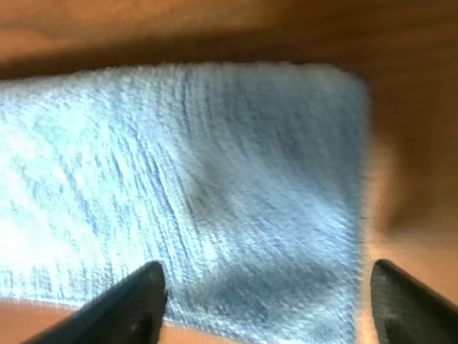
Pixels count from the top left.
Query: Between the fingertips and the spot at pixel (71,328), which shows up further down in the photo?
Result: The spot at pixel (71,328).
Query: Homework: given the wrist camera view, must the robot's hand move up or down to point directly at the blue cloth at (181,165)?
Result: Up.
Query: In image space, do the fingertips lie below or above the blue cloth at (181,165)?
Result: Below.
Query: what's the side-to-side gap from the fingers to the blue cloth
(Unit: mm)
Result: 27mm to the left.
